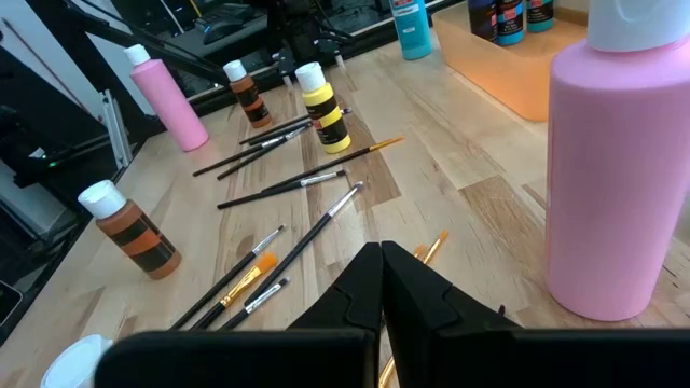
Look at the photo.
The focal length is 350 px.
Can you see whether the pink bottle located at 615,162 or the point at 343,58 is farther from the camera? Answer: The point at 343,58.
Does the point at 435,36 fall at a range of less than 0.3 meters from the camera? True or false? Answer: False.
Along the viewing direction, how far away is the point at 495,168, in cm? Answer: ~30.5 centimeters.
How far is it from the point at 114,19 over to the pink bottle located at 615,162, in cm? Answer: ~78.8 centimeters.
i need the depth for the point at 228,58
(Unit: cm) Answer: ~97.5 centimeters.
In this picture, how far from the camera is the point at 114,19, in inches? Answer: ~24.7 inches.
